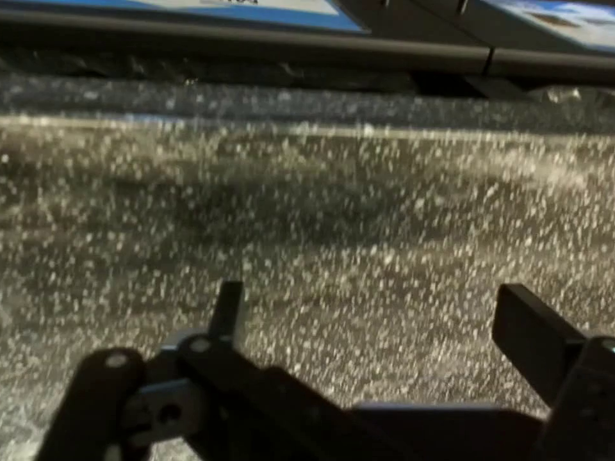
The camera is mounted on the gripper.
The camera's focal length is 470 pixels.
<question>How much greater is the camera distance to pixel (236, 67) than to pixel (393, 222)? Give it in cm.</question>
<answer>13.2 cm</answer>
<question>How far are pixel (242, 152) and pixel (229, 127) from each other? Give it in cm.</question>
<answer>1.0 cm</answer>
<question>Is pixel (0, 321) farther from the camera than pixel (494, 285)?</question>
<answer>No</answer>
<question>i need the depth for pixel (242, 152)
Give it in cm.</question>
<answer>16.7 cm</answer>
<question>Could you work out the distance between pixel (236, 67) and pixel (393, 222)? Give it in cm.</question>
<answer>19.5 cm</answer>
